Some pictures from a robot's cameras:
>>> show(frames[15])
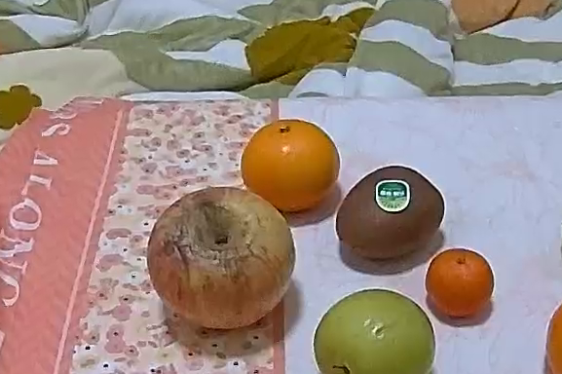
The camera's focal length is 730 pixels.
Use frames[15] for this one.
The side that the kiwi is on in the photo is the right.
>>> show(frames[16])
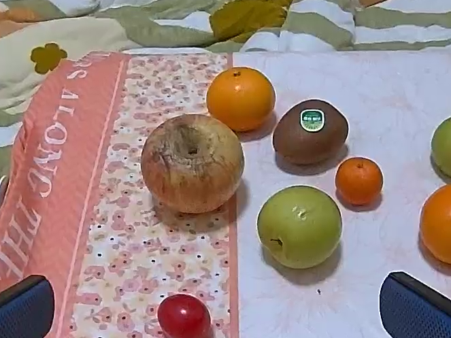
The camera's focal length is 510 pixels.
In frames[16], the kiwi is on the right.
